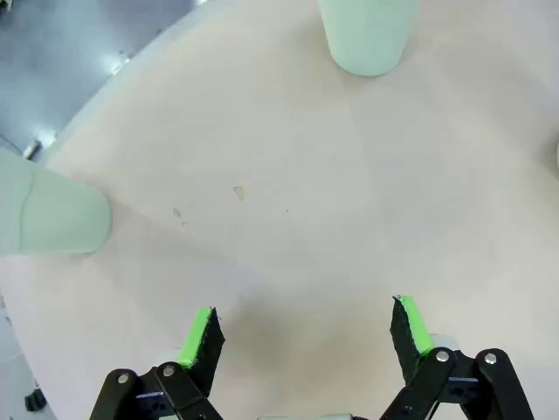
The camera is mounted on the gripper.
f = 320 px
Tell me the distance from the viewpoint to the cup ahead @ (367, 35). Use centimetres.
Looks like 18.7 centimetres.
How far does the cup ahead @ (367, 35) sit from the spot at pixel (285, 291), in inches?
Best guess: 7.8 inches.
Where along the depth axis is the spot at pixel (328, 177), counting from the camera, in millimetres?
The depth is 248 millimetres.
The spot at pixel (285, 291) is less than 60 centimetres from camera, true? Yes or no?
Yes
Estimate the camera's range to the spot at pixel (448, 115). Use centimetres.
It's about 23.6 centimetres away.
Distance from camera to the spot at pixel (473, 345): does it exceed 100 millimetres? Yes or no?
Yes
